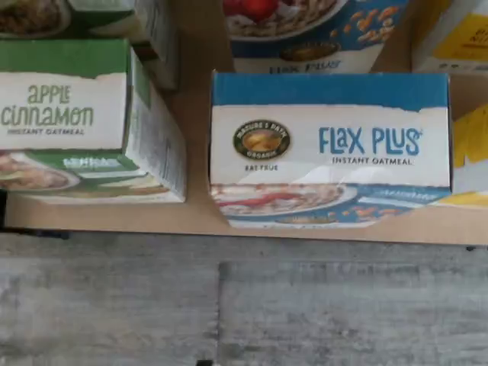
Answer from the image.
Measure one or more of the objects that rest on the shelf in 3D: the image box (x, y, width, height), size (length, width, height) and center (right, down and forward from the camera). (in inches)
blue white oatmeal box: [210, 73, 241, 155]; [4.8, 3.1, 8.2]; [1.8, -0.3, 13.2] in

